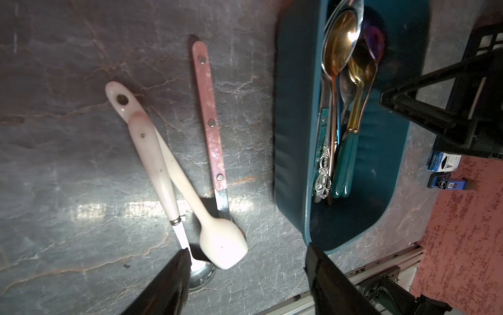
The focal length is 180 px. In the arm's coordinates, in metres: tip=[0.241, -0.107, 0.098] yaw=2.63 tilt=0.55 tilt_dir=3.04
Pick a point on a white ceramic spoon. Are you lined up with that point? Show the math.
White ceramic spoon: at (222, 242)
Where the gripper would land: (203, 190)
Error right in the picture ≈ 0.007 m
Error up in the picture ≈ -0.039 m
Picture right, in the arm's axes = (cos(yaw), sin(yaw)) = (cos(2.63), sin(2.63)) = (-0.872, 0.490)
Picture up, in the arm's axes = (-sin(yaw), cos(yaw)) = (-0.490, -0.872)
Move = error right × picture right + error up × picture up = 0.007 × (-0.872, 0.490) + (-0.039) × (-0.490, -0.872) = (0.013, 0.037) m
New position = tip + move = (0.241, -0.107) + (0.013, 0.037) = (0.254, -0.070) m
Distance to move = √(0.013² + 0.037²) = 0.039 m
Lined up (within 0.02 m)? 0.039 ≥ 0.02, so no
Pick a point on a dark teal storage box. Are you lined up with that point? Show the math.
Dark teal storage box: at (329, 226)
Where the gripper would land: (203, 190)
Error right in the picture ≈ 0.134 m
Error up in the picture ≈ -0.058 m
Picture right, in the arm's axes = (cos(yaw), sin(yaw)) = (cos(2.63), sin(2.63)) = (-0.872, 0.490)
Picture up, in the arm's axes = (-sin(yaw), cos(yaw)) = (-0.490, -0.872)
Move = error right × picture right + error up × picture up = 0.134 × (-0.872, 0.490) + (-0.058) × (-0.490, -0.872) = (-0.088, 0.116) m
New position = tip + move = (0.241, -0.107) + (-0.088, 0.116) = (0.153, 0.009) m
Distance to move = √((-0.088)² + 0.116²) = 0.146 m
Lined up (within 0.02 m)? 0.146 ≥ 0.02, so no
